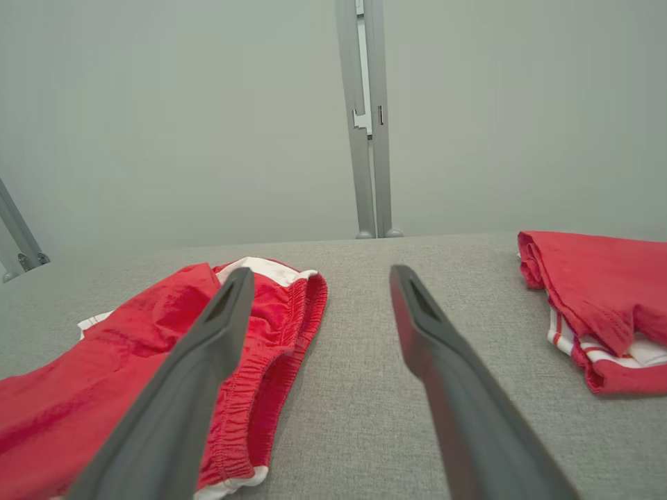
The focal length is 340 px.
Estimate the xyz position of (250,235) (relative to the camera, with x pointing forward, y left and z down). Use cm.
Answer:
(83.0, 20.2, -3.6)

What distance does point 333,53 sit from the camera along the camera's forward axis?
62.6 centimetres

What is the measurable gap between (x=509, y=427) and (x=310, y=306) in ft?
0.86

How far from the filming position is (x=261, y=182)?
0.76 meters

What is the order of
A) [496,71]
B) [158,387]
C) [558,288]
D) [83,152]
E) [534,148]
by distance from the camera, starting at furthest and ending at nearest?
[83,152] > [534,148] > [496,71] > [558,288] > [158,387]

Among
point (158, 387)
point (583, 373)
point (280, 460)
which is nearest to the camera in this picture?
point (158, 387)

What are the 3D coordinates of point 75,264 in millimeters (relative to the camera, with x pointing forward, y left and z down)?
(532, 424, 24)

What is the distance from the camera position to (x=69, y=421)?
22.4cm

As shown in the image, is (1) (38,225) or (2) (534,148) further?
(1) (38,225)

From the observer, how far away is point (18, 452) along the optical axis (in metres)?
0.21

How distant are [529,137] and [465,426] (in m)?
0.72

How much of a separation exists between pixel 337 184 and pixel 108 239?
65.4cm

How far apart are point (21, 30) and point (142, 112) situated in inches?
12.32

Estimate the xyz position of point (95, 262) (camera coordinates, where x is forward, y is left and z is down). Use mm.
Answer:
(522, 381, 21)

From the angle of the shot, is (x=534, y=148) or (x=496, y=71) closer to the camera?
(x=496, y=71)

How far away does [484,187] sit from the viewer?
0.71 metres

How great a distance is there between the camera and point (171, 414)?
6.0 centimetres

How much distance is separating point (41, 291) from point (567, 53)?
0.91m

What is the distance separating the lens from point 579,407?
22.3 cm

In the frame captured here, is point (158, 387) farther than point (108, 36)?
No

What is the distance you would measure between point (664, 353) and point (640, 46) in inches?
23.19

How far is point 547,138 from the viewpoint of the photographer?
0.65 meters

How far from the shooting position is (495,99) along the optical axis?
24.77 inches
